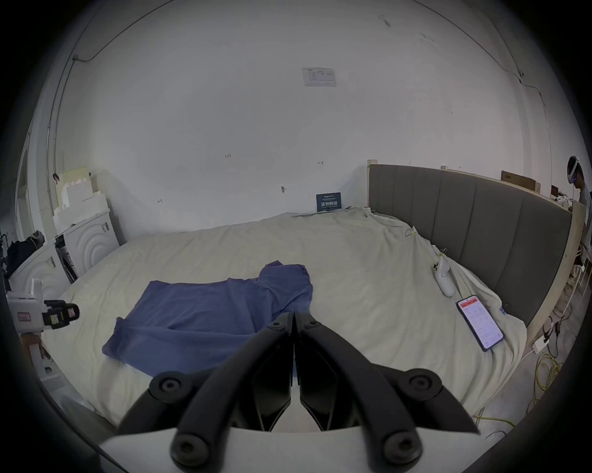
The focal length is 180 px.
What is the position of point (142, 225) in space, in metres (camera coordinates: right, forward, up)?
(-1.329, 1.129, 0.099)

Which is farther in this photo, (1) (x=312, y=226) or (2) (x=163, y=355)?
(1) (x=312, y=226)

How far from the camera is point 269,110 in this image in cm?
93.1

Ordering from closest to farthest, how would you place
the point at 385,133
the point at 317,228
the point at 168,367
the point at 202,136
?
the point at 168,367 < the point at 317,228 < the point at 202,136 < the point at 385,133

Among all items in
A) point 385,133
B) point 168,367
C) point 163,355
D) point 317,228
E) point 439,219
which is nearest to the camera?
point 168,367

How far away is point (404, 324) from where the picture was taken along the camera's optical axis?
311mm

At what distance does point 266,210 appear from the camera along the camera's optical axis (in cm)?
118.8

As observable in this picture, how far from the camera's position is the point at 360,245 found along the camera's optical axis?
0.631 meters

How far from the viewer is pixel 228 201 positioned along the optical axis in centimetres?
113.9

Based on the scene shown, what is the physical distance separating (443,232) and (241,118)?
124.1cm

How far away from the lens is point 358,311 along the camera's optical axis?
0.375 m

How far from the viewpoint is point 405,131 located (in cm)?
101.9

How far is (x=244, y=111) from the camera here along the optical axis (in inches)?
36.08

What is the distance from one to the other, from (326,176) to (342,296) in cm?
90.6

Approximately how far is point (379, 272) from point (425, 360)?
0.959ft

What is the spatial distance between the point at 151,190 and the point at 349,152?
1520 millimetres

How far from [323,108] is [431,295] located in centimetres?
118.2

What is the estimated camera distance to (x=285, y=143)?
103.0 cm

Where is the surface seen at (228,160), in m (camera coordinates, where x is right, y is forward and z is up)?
(-0.453, 1.033, 0.508)

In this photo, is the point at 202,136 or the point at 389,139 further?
the point at 389,139

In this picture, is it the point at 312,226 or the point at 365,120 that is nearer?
the point at 312,226

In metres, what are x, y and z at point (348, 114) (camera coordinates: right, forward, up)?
(0.356, 0.970, 0.837)

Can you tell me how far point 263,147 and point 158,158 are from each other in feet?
2.675
